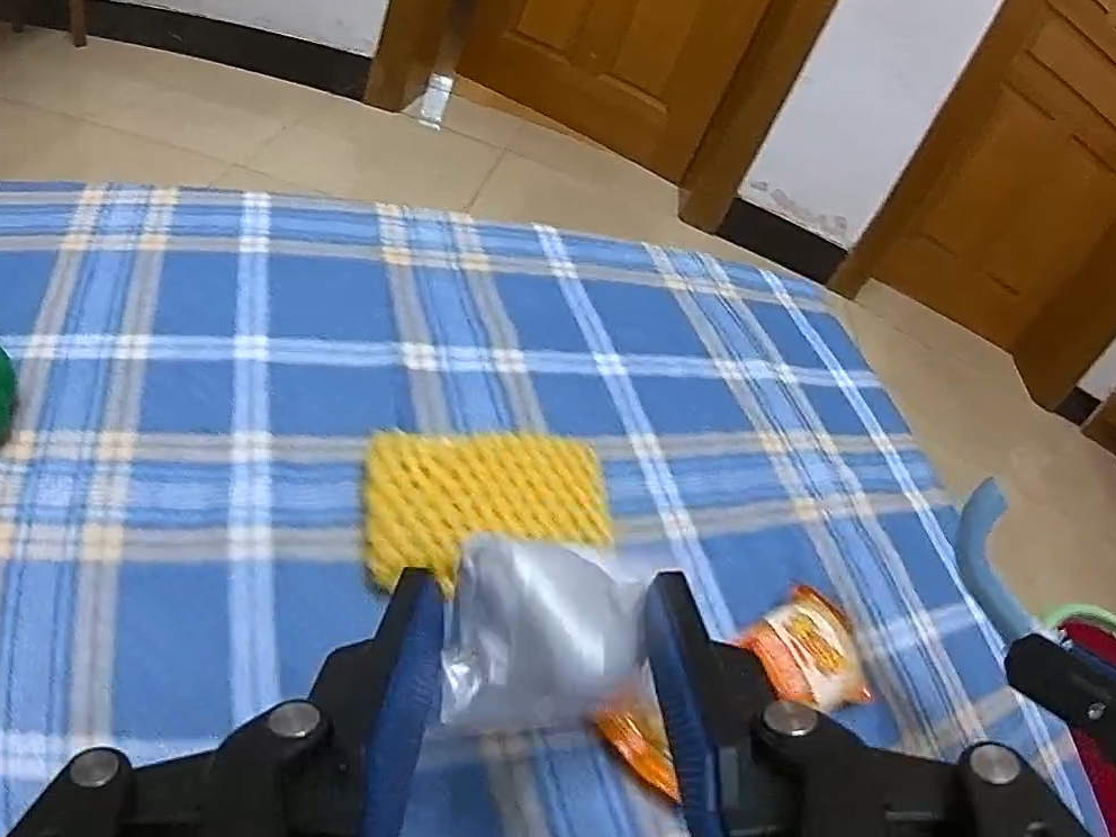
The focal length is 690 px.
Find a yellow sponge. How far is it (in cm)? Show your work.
Location: (532, 486)
Edge pixels: (364, 512), (608, 515)
Size in pixels = sqrt((608 - 364)**2 + (515 - 512)**2) = 244 px
Physical size ~ 7.9 cm
Distance from the camera = focal length * physical size / size in pixels = 690 * 7.9 / 244 = 22.3 cm
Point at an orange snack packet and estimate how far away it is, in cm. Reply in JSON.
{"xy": [807, 649], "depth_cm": 20.5}
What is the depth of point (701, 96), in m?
1.687
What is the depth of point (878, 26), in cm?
128.2
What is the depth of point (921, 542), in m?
0.296
